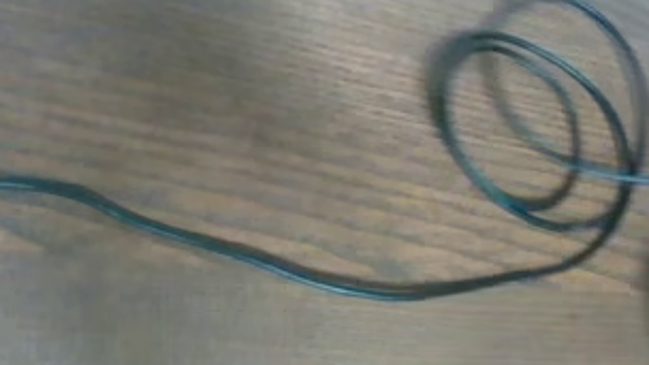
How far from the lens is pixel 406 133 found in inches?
16.07

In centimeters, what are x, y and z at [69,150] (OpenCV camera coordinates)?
(-11.9, -1.4, 35.5)

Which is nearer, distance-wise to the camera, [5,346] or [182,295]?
[5,346]

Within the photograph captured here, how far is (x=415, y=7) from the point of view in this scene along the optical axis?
43.8 centimetres

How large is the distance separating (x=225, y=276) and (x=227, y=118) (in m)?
0.085

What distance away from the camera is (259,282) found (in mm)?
358

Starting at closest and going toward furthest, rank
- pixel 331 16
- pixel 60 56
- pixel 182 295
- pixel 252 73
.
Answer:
1. pixel 182 295
2. pixel 60 56
3. pixel 252 73
4. pixel 331 16

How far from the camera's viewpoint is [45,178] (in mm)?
347

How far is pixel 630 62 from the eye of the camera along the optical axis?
477mm

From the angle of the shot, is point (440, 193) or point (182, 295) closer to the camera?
point (182, 295)

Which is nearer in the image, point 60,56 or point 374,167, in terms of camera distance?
point 60,56

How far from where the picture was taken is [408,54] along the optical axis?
42.6cm

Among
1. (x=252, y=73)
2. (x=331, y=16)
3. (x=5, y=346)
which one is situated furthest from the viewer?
(x=331, y=16)

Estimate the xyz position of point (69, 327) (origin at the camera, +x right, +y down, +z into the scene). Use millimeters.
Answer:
(-114, 67, 328)

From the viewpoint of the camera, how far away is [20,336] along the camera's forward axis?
0.322 m

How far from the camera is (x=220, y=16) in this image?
39.9 cm

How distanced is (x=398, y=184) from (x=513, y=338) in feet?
0.365

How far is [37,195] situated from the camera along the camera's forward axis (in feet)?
1.128

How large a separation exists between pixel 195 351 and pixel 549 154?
0.247 metres

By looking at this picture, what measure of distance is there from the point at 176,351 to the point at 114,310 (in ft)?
0.111

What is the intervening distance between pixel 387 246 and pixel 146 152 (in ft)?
0.435

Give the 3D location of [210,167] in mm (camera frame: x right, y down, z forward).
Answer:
(-57, -7, 370)
